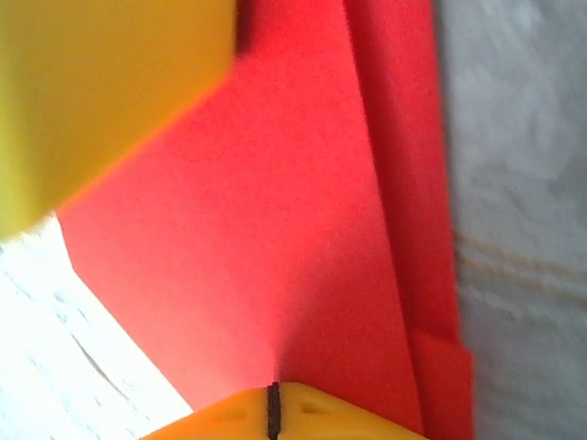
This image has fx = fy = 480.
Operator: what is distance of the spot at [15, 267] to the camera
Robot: 14.0 cm
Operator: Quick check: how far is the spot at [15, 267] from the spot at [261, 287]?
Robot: 9.6 cm
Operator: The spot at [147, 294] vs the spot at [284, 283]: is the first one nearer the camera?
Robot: no
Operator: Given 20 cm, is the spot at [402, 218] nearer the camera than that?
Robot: yes
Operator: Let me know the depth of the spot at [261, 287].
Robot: 8.6 cm
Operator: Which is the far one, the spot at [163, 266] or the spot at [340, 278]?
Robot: the spot at [163, 266]
